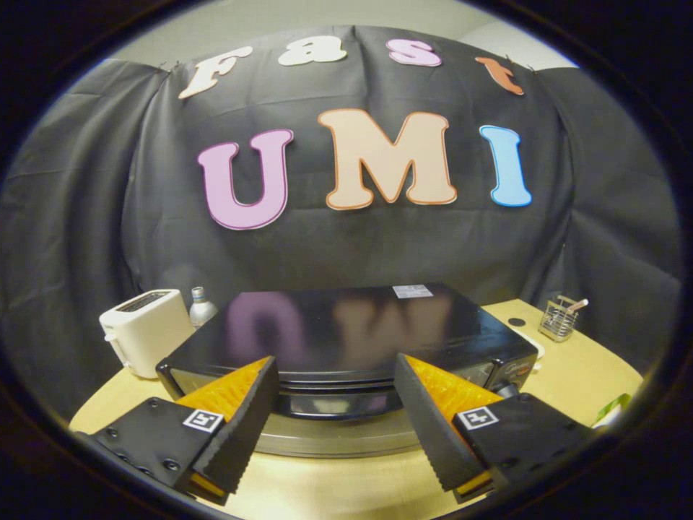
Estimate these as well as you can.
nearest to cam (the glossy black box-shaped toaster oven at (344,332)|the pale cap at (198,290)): the glossy black box-shaped toaster oven
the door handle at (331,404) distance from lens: 5.1 in
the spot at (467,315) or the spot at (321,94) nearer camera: the spot at (467,315)
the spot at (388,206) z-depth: 22.9 in
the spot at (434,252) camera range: 24.1 in
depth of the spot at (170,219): 22.5 in
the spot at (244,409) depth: 3.0 in
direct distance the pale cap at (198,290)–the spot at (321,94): 25.4 in
